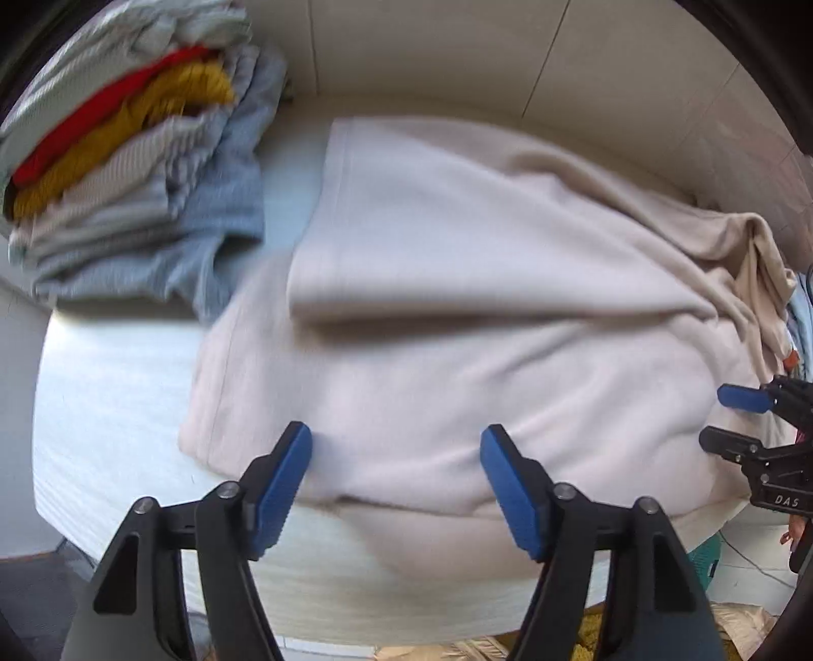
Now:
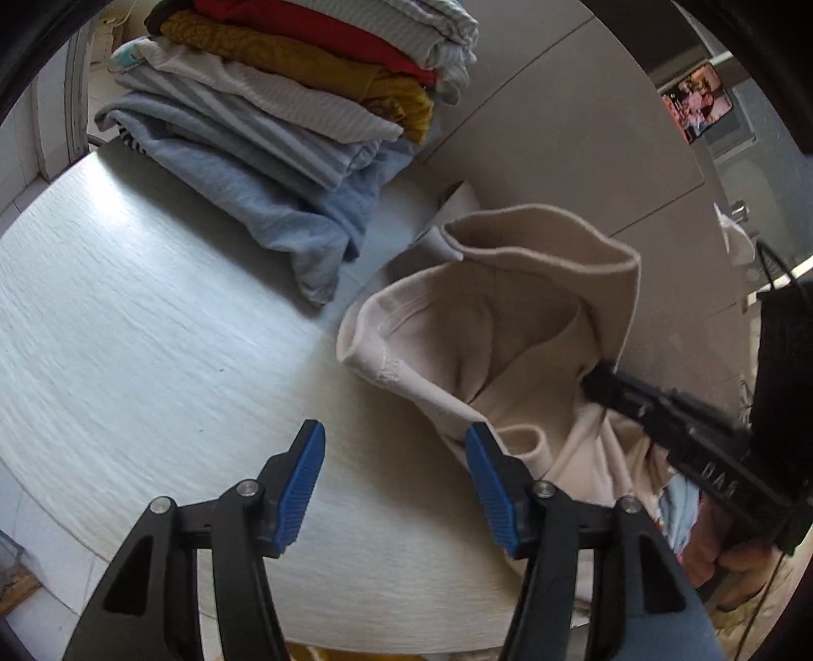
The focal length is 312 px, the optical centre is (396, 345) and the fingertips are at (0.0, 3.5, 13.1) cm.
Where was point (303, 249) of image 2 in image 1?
[179, 283]
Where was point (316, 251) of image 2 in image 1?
[190, 276]
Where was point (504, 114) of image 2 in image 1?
out of view
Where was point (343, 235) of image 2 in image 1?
[210, 243]
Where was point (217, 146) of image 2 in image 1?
[95, 255]
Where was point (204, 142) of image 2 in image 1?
[86, 261]
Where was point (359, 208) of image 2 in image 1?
[225, 199]
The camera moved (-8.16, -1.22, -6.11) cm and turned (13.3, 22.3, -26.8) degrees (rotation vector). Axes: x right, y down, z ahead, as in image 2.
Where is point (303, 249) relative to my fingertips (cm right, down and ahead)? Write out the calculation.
Same point in image 1: (179, 283)
Lens distortion: too large to triangulate
Estimated depth ≈ 14.9 cm
Right of the camera ≈ -4.8 cm
Down from the camera ≈ -4.9 cm
From the fingertips = (right, down, depth) - fingertips = (-4.8, -4.9, 14.9) - (0.0, 3.5, 13.1) = (-4.8, -8.4, 1.8) cm
Would the fingertips close on that exact spot? no
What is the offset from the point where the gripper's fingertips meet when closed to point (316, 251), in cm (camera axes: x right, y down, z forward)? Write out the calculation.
Same point in image 1: (190, 276)
Lens distortion: too large to triangulate
Estimated depth ≈ 15.4 cm
Right of the camera ≈ -4.2 cm
Down from the camera ≈ -4.9 cm
From the fingertips = (right, down, depth) - fingertips = (-4.2, -4.9, 15.4) - (0.0, 3.5, 13.1) = (-4.2, -8.4, 2.3) cm
Would the fingertips close on that exact spot? no
